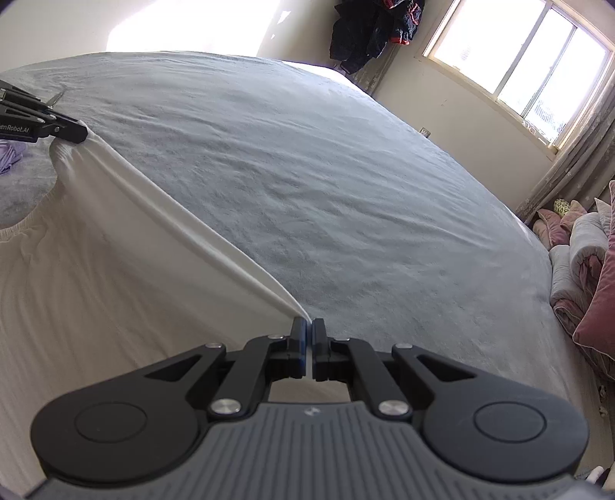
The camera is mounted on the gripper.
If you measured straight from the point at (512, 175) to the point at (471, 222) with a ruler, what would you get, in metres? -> I get 1.709 metres.
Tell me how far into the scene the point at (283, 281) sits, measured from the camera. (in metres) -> I'd say 0.305 metres.
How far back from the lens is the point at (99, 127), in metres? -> Its depth is about 0.346 metres.
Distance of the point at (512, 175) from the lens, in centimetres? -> It's about 181.5 centimetres away.
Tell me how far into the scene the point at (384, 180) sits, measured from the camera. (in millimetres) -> 617 millimetres, roughly.
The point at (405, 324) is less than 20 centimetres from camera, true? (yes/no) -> no
